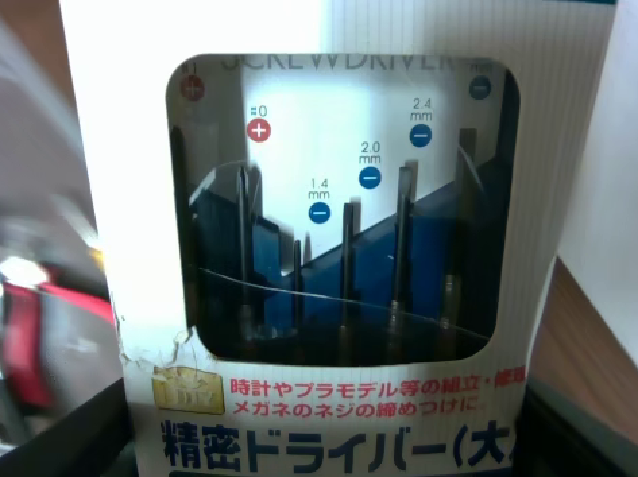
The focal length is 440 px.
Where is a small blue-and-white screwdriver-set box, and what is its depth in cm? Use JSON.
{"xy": [333, 142], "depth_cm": 7.0}
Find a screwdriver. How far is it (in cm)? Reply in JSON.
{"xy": [345, 329], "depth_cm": 7.3}
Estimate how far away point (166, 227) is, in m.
0.065
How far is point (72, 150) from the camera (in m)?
0.292
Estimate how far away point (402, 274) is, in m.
0.073
